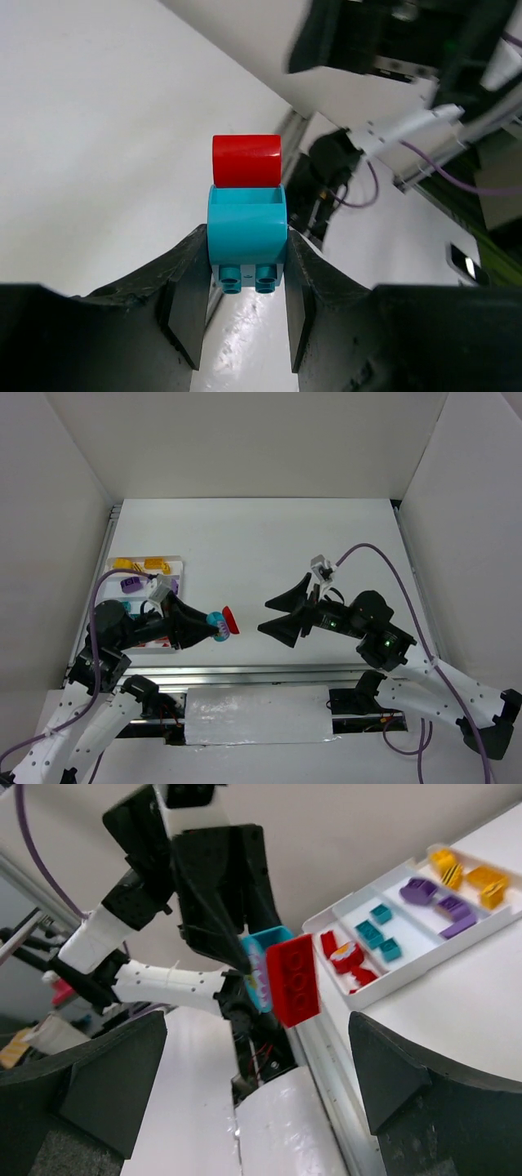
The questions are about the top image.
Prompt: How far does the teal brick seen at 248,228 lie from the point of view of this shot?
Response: approx. 5.1 inches

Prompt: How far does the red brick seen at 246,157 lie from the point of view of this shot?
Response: approx. 5.7 inches

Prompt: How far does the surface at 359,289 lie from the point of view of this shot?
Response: approx. 3.1 inches

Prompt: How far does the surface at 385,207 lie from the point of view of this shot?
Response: approx. 30.8 inches

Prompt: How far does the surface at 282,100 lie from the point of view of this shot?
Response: approx. 31.6 inches

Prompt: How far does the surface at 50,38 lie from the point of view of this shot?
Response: approx. 20.7 inches

